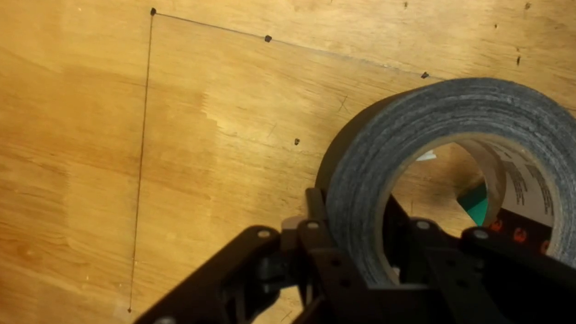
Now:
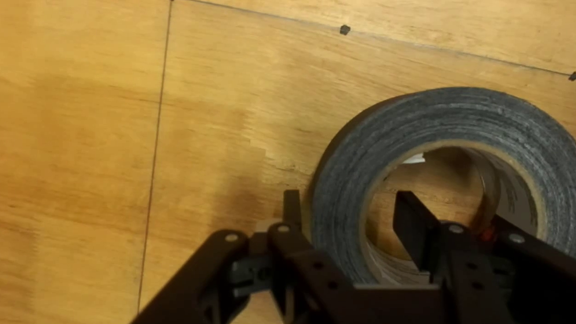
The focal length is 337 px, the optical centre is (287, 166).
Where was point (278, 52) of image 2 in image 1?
[223, 53]
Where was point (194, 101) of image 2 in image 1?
[168, 86]
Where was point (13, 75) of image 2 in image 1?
[50, 65]
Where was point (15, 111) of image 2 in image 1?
[52, 90]
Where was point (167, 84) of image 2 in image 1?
[151, 73]
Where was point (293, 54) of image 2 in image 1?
[233, 55]
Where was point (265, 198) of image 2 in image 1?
[217, 154]
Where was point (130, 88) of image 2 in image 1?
[126, 76]
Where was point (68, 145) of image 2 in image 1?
[87, 114]
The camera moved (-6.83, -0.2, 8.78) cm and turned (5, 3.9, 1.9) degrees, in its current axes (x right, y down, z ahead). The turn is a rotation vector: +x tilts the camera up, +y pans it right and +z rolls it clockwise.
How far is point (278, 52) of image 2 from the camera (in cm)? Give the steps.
Same point in image 1: (223, 53)
Lens distortion: small
Without the rotation = (223, 53) rotated by (-5, -3.9, -1.9) degrees = (198, 86)
Shift in x = 198 − 278 = -80 px
Pixels from centre = 198 − 287 = -89 px
Depth = (focal length × move right − pixels from centre × move ahead) ÷ shift = (337 × (-6.83) − (-89) × 8.78) ÷ (-80) = (-2301.71 − (-781.42)) ÷ (-80) = -1520.29 ÷ (-80) = 19.0 cm
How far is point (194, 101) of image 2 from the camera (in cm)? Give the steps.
Same point in image 1: (168, 86)
Lens distortion: small
Without the rotation = (168, 86) rotated by (-5, -3.9, -1.9) degrees = (142, 119)
Shift in x = 142 − 194 = -52 px
Pixels from centre = 142 − 287 = -145 px
Depth = (focal length × move right − pixels from centre × move ahead) ÷ shift = (337 × (-6.83) − (-145) × 8.78) ÷ (-52) = (-2301.71 − (-1273.1)) ÷ (-52) = -1028.61 ÷ (-52) = 19.8 cm
